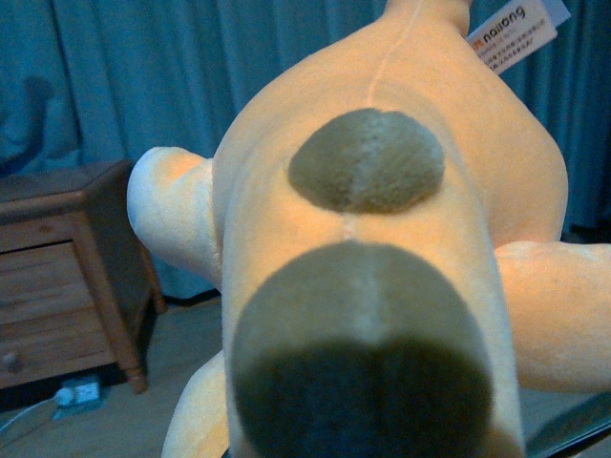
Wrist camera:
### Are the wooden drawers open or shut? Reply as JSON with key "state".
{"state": "shut"}

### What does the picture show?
It shows a close-up of a yellow-orange stuffed toy in a room with a wooden chest of drawers and blue-green curtains.

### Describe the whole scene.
A large yellow-orange plush toy with dark greenish patches fills most of the view, with a white tag sticking out near its top. Behind it are a wooden chest of drawers on the left and long blue-green curtains. A small white device with a cable lies on the floor by the drawers.

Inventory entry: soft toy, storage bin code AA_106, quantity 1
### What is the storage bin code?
The storage bin code is AA_106.

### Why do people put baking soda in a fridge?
People put it there to absorb unpleasant smells.

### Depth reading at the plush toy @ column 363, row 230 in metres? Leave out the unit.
0.068

